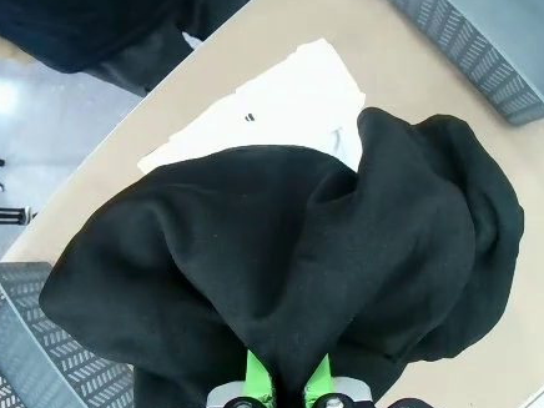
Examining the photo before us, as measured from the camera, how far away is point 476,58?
1.346ft

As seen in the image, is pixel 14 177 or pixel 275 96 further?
pixel 14 177

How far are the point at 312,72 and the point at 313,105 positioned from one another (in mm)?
27

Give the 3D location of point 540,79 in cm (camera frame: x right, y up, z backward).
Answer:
(31.7, 15.0, -45.3)

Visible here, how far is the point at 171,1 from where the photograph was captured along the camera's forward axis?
2.026 ft

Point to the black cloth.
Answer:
(300,252)

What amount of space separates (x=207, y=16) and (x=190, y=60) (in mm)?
268

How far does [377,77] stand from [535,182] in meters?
0.222

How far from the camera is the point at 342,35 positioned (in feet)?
1.637

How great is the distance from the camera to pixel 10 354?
56.9 cm

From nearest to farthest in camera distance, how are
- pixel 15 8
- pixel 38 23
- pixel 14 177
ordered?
1. pixel 15 8
2. pixel 38 23
3. pixel 14 177

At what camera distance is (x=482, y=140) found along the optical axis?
471 mm

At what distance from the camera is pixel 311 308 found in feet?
0.409

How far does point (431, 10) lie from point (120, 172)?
0.407 meters

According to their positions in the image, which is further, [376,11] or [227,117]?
[376,11]

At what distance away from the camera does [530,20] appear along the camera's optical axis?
1.493ft

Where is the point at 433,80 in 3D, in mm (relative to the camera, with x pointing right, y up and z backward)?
(184, 142, -480)

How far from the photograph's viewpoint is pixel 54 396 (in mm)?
557
